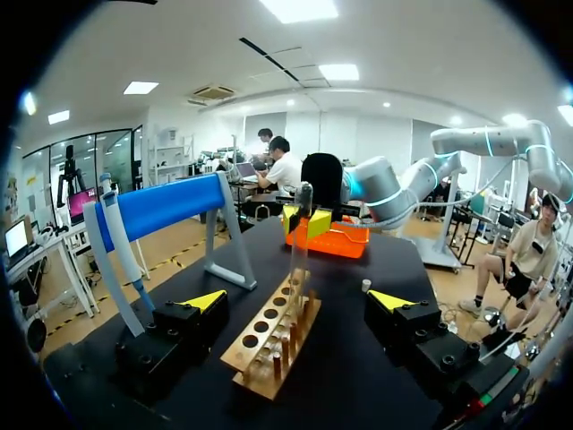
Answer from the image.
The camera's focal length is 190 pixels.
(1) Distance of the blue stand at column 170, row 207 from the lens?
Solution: 26.2 centimeters
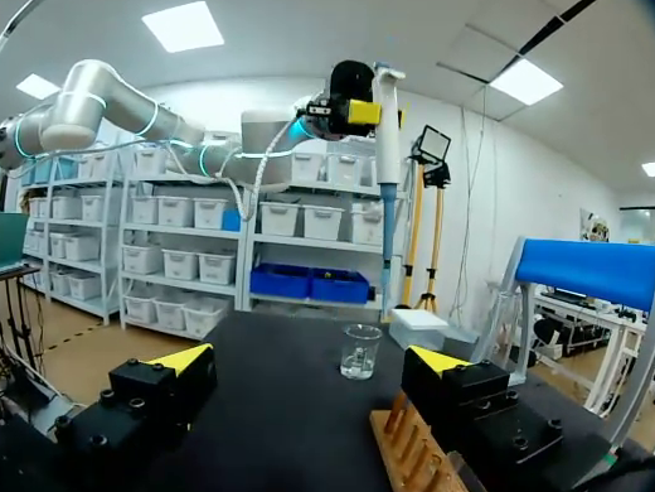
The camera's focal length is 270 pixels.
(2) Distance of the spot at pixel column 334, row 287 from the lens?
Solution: 182.7 centimeters
